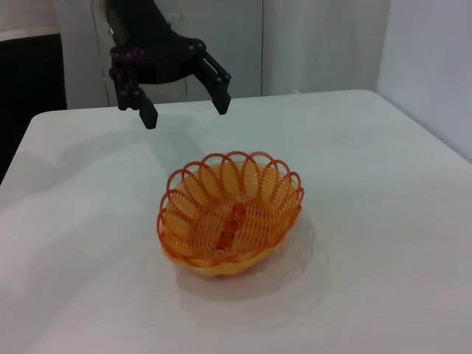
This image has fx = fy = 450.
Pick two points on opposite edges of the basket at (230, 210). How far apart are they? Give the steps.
Actual size ≈ 13.8 cm
Opposite edges: (158, 214), (298, 214)
Size in pixels = 298 − 158 = 140 px
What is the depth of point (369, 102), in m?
0.81
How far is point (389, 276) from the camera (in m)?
0.43
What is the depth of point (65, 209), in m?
0.53
